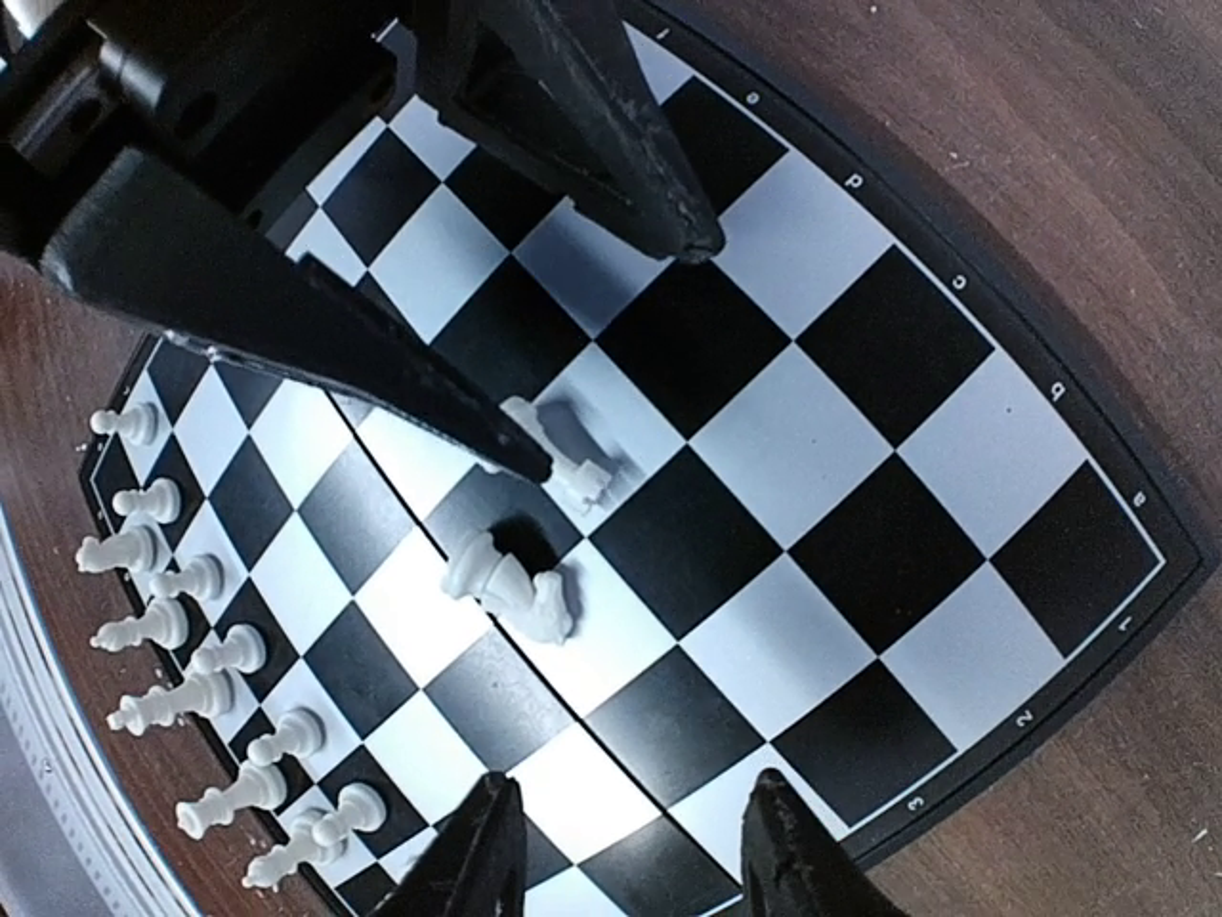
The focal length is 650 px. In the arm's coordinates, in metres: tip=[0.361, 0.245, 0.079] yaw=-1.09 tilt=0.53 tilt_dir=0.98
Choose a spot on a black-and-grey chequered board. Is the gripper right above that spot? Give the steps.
Black-and-grey chequered board: at (867, 553)
Going straight down, the gripper lands at: (690, 702)
Offset right in the image ≈ 0.040 m
Offset up in the image ≈ 0.035 m
Image right, in the arm's axes = (cos(yaw), sin(yaw)) = (cos(-1.09), sin(-1.09)) = (0.462, -0.887)
Image up, in the arm's axes = (-sin(yaw), cos(yaw)) = (0.887, 0.462)
Move = offset right · image right + offset up · image up = 0.040 · (0.462, -0.887) + 0.035 · (0.887, 0.462) = (0.050, -0.019) m
New position = tip + move = (0.361, 0.245) + (0.050, -0.019) = (0.411, 0.226) m
Distance to move = √(0.050² + (-0.019)²) = 0.053 m
Lined up (within 0.02 m)? 0.053 ≥ 0.02, so no
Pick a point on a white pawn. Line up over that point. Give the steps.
White pawn: at (260, 788)
Going straight down, the gripper lands at: (690, 702)
Offset right in the image ≈ -0.137 m
Offset up in the image ≈ -0.049 m
Image right, in the arm's axes = (cos(yaw), sin(yaw)) = (cos(-1.09), sin(-1.09)) = (0.462, -0.887)
Image up, in the arm's axes = (-sin(yaw), cos(yaw)) = (0.887, 0.462)
Move = offset right · image right + offset up · image up = -0.137 · (0.462, -0.887) + (-0.049) · (0.887, 0.462) = (-0.107, 0.099) m
New position = tip + move = (0.361, 0.245) + (-0.107, 0.099) = (0.254, 0.344) m
Distance to move = √((-0.107)² + 0.099²) = 0.146 m
Lined up before the move (within 0.02 m)? 0.146 ≥ 0.02, so no
